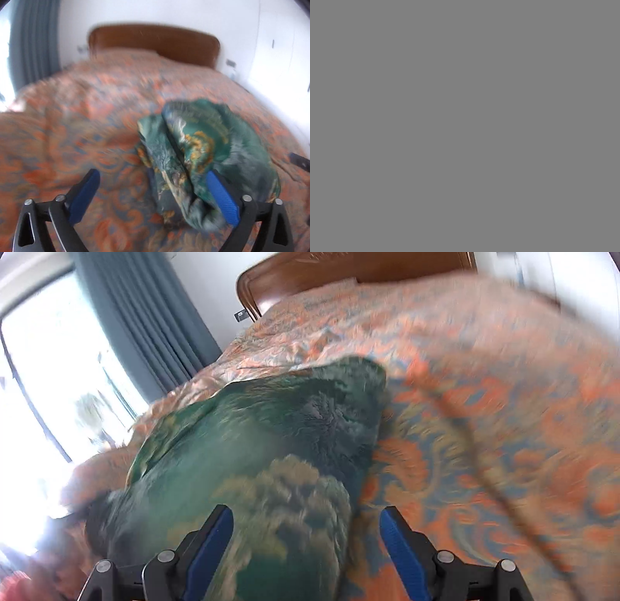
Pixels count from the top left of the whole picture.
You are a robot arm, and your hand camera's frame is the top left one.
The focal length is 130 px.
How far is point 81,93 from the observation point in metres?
0.521

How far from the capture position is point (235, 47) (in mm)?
1474

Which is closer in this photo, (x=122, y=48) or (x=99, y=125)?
(x=99, y=125)

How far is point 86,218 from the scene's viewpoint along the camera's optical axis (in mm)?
149

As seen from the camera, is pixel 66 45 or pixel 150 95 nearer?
pixel 150 95

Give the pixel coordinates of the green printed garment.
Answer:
(206, 156)

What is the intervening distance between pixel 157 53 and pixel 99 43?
0.768 metres

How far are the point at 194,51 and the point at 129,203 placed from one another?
1.773 meters

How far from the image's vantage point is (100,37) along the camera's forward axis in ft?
4.167

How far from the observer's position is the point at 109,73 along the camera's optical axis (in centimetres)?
81.9

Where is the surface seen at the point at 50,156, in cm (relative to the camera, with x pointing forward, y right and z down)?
(22.9, -25.0, 7.1)

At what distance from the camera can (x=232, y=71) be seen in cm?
173.4

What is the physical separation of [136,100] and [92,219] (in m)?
0.403

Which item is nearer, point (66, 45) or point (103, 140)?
point (103, 140)

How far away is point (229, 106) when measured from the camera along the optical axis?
597 millimetres

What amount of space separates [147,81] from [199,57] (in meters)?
1.219

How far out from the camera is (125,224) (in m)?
0.158

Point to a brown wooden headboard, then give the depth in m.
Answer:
(154, 43), 1.378 m

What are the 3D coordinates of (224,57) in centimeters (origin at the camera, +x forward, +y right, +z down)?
(159.8, 106.5, -107.0)
